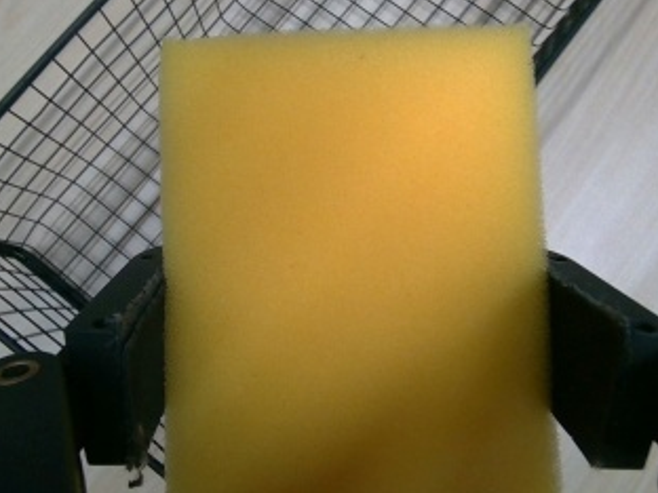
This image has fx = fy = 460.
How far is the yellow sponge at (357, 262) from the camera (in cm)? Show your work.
Actual size ≈ 6.7 cm
Edge pixels: (165, 267), (542, 259)
Size in pixels = √((542 - 165)² + (267 - 259)²) = 377 px
Distance = focal length · actual size / size in pixels = 460 · 6.7 / 377 = 8.2 cm
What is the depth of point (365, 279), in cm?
7.9
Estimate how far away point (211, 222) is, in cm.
8.0
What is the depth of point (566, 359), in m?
0.079
